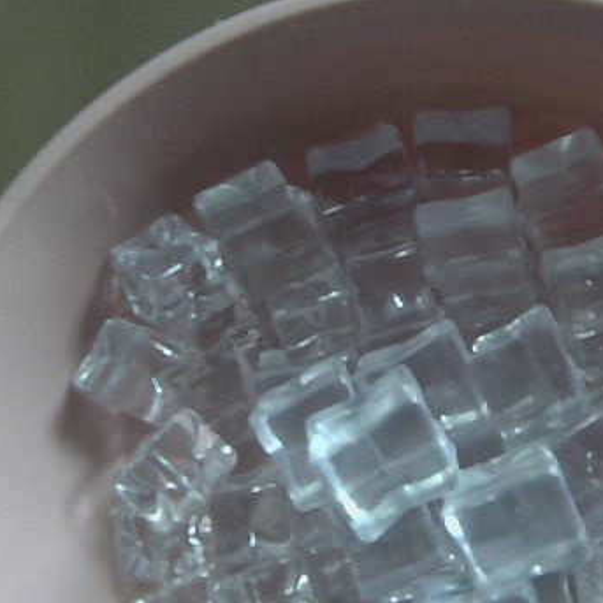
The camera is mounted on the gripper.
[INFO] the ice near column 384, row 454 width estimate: 2.8 cm.
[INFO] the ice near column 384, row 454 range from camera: 17.8 cm.
